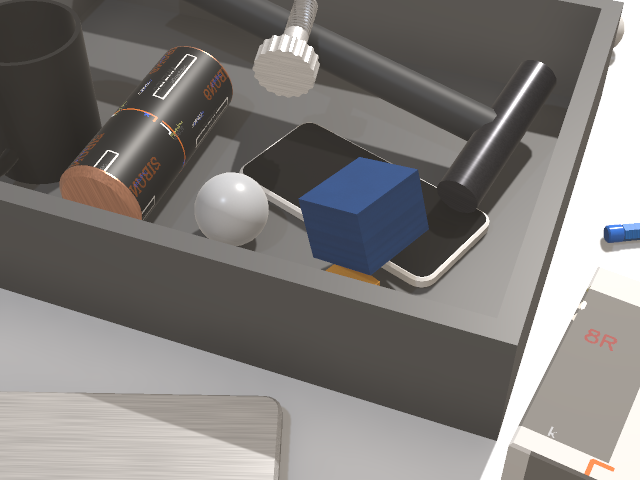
Measured point to point, the block located at 364,214 and the ball located at 231,209 are 3.4 inches apart.
Measured point to point, the bolt located at 289,55 and the can located at 150,135 are 3.7 inches apart.
Measured point to point, pixel 457,455 and pixel 549,81 are 10.1 inches apart.
Measured point to point, pixel 558,383 and pixel 328,18 are 19.6 inches apart.
Measured point to point, pixel 530,443 and pixel 305,25 are 16.2 inches apart.
